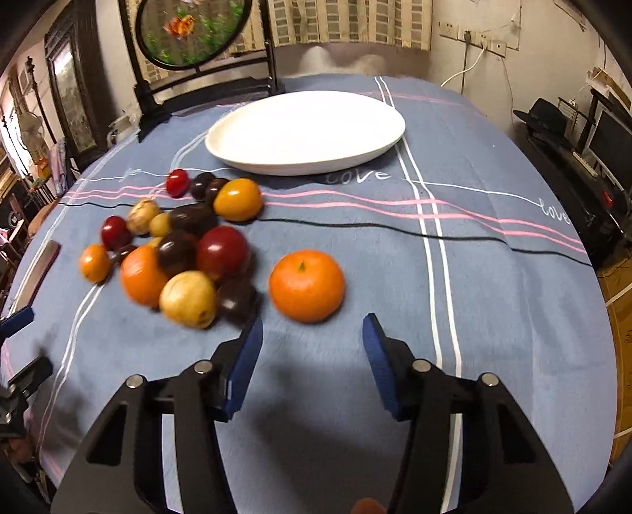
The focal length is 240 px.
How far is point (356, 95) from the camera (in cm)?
31.8
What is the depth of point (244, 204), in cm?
19.0
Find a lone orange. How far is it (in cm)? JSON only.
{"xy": [306, 285], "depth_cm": 12.8}
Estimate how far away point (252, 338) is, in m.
0.101
